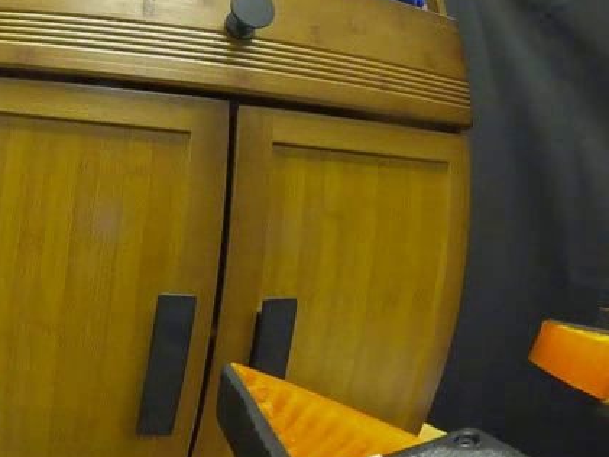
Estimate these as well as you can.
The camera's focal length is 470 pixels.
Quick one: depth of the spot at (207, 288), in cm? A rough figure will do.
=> I'd estimate 38 cm.
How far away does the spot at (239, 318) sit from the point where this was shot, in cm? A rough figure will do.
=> The depth is 39 cm.
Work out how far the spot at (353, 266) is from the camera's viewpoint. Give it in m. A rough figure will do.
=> Roughly 0.44 m.
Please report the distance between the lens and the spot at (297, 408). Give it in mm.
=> Its depth is about 139 mm.
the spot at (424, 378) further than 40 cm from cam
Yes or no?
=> yes
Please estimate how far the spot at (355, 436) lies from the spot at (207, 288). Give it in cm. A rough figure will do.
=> Just about 28 cm.
